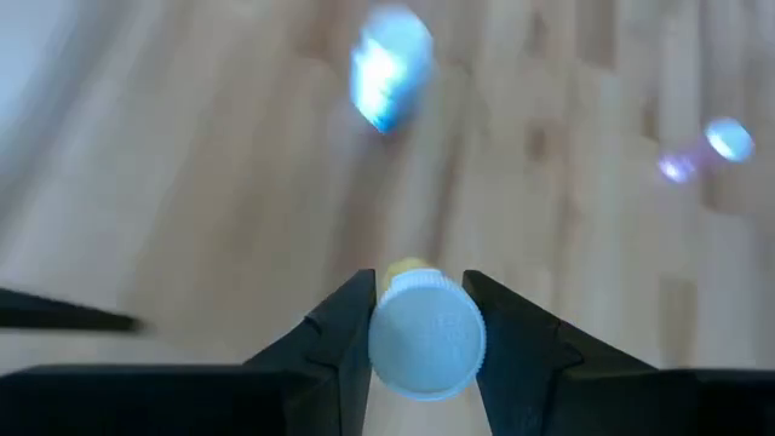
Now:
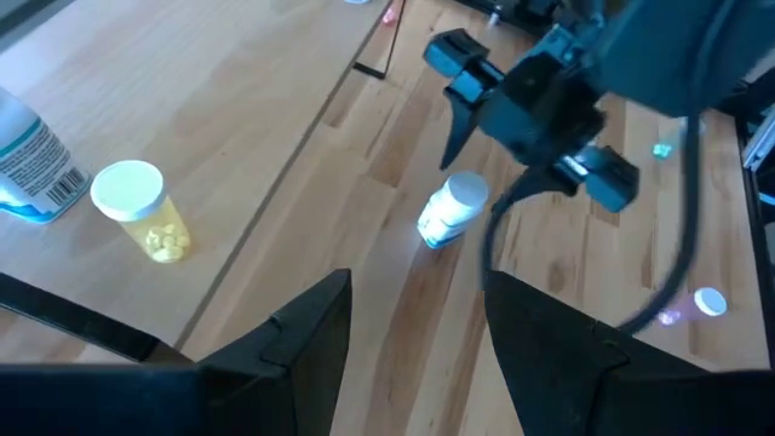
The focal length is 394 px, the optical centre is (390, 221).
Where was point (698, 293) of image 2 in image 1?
[712, 128]
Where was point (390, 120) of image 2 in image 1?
out of view
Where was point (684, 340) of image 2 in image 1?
[697, 195]
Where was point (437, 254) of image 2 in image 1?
[387, 140]
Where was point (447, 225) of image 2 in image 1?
[388, 97]
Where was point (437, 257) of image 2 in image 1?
[387, 143]
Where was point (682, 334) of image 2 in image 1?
[694, 188]
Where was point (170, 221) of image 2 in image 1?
out of view
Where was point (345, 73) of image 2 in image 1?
out of view
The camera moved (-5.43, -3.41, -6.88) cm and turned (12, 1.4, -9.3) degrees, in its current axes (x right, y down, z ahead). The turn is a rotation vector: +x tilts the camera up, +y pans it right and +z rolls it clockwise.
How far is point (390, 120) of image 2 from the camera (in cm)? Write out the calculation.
In image 1: out of view, so can't triangulate
Depth ≈ 47.5 cm
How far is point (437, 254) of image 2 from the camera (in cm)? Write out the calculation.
In image 1: (387, 140)
Lens distortion: small
With the camera's turn undone = (387, 140) rotated by (-12, -1.4, 9.3) degrees = (384, 223)
Disparity in x = 384 - 437 = -53 px
Pixels from centre = 384 - 390 = -6 px
Depth = (focal length · move right - pixels from centre · move ahead) / disparity = (394 · (-5.43) - (-6) · (-6.88)) / (-53) = (-2139.42 - 41.28) / (-53) = -2180.7 / (-53) = 41.1 cm
